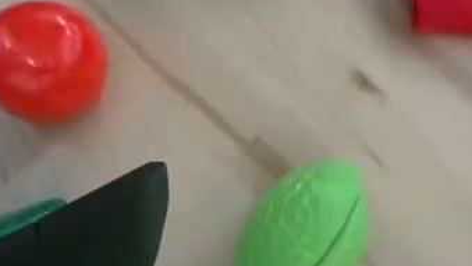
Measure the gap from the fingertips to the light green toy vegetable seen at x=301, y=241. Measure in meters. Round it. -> 0.07 meters.
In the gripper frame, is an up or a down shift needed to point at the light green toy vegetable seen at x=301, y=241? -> Down.
